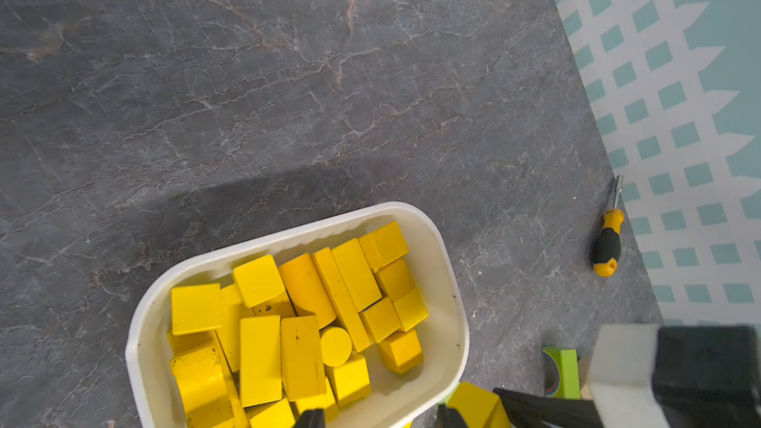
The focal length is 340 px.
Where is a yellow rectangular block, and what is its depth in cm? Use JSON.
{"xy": [259, 329], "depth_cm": 26.4}
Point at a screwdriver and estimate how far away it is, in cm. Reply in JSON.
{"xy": [605, 256], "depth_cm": 49.2}
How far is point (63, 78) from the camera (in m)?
0.26
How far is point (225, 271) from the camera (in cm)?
26.0
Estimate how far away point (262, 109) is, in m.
0.32
